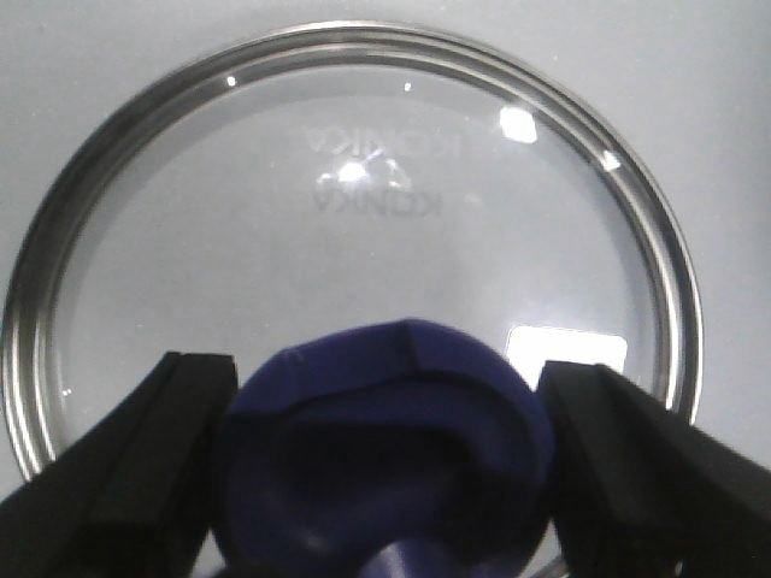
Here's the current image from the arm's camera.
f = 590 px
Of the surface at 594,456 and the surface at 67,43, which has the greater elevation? The surface at 594,456 is higher.
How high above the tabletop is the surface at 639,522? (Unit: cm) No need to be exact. It's 9 cm up.
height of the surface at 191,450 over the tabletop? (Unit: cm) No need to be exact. It's 8 cm up.
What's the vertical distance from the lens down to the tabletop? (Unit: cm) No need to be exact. The camera is at 15 cm.
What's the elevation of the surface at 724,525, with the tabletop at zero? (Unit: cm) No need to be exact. It's 9 cm up.
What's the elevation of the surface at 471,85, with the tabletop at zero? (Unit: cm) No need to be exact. It's 0 cm up.
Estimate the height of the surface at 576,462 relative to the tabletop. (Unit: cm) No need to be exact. Its height is 8 cm.
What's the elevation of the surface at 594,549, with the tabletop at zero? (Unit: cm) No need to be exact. It's 9 cm up.
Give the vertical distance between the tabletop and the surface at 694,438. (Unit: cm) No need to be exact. Its height is 8 cm.
